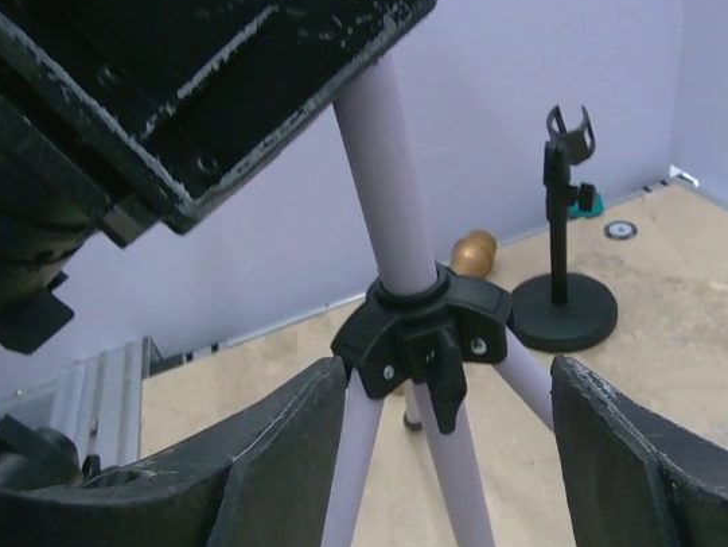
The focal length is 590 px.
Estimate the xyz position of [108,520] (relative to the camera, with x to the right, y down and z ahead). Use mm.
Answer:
(-20, 20, 49)

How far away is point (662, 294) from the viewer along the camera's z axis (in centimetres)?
56.7

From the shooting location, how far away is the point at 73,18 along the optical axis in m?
0.14

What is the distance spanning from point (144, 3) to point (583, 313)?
1.632 ft

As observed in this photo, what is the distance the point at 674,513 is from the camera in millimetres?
60

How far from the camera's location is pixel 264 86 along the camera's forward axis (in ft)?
0.48

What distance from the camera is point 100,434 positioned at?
60.2cm

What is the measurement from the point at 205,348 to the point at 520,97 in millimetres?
478

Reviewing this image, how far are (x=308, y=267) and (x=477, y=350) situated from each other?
0.53 meters

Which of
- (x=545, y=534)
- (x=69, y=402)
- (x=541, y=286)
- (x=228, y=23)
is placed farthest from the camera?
(x=69, y=402)

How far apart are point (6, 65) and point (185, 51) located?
0.04 m

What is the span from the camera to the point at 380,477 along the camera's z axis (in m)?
0.48

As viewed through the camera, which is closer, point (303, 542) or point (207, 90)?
point (303, 542)

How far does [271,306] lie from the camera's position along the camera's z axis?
2.430ft

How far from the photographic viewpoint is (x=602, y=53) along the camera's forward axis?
0.69 m

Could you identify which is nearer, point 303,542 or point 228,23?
point 303,542

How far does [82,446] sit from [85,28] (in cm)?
53.9

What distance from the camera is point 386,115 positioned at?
0.529ft

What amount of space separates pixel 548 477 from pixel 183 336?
18.50 inches

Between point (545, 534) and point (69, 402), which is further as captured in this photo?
point (69, 402)

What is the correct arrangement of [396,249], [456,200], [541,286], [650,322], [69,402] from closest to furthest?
[396,249] → [650,322] → [541,286] → [69,402] → [456,200]

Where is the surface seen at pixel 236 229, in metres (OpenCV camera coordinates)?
(-0.140, -0.049, 0.684)

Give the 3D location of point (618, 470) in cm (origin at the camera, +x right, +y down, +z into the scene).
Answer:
(3.7, 2.9, 8.0)
